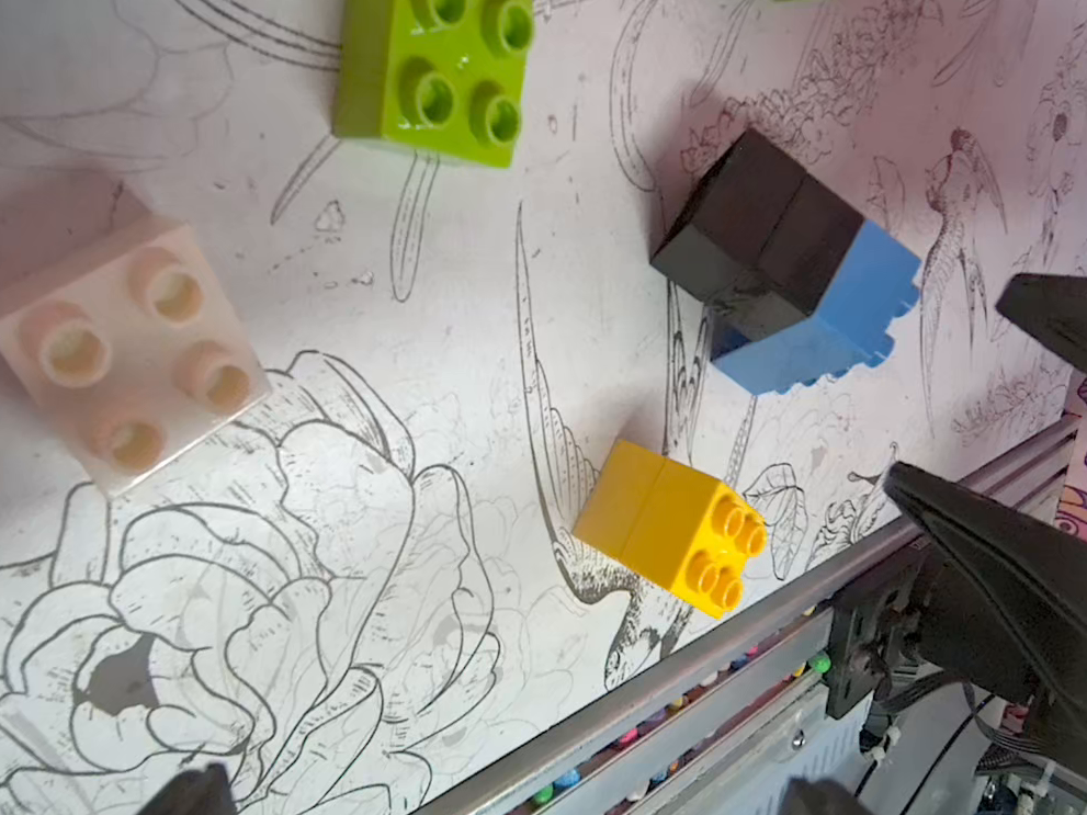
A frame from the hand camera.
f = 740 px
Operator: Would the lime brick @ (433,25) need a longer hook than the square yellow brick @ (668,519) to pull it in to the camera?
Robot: No
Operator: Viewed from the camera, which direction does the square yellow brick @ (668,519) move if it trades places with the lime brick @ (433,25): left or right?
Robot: Left
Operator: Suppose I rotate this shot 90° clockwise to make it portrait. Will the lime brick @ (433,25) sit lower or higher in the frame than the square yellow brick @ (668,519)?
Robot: Higher
